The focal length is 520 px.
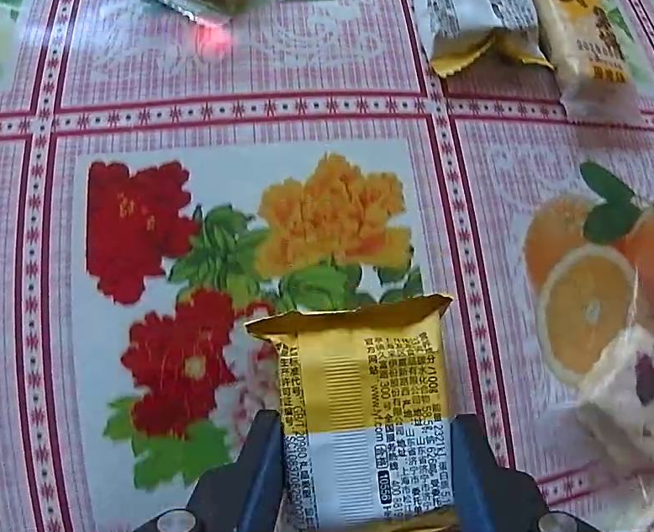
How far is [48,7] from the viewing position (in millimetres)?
140

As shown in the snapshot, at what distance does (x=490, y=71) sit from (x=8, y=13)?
0.17 meters

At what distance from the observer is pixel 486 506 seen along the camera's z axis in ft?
0.26

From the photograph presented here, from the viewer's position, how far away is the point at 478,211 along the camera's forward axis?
5.86 inches

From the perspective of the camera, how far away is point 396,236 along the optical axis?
0.14m

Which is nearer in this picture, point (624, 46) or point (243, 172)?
point (243, 172)

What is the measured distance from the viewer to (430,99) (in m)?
0.16

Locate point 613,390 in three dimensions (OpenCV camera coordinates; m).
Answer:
(0.079, 0.034, 0.125)

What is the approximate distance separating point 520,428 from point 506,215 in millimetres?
63

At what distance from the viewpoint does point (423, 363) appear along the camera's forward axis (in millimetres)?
117

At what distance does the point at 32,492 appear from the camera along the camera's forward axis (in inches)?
4.16

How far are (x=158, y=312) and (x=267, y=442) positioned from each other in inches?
1.78

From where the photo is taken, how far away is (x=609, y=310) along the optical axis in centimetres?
14.8

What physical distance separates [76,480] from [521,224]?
144 mm

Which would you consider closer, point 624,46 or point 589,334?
point 589,334

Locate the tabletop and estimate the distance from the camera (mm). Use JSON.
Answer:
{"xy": [207, 102], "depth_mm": 143}

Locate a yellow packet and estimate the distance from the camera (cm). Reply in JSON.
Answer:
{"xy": [354, 426], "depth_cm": 11.1}

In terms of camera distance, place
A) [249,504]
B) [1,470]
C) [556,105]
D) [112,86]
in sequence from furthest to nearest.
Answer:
[556,105] > [112,86] > [1,470] > [249,504]

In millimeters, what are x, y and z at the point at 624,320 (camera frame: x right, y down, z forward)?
(96, 17, 148)
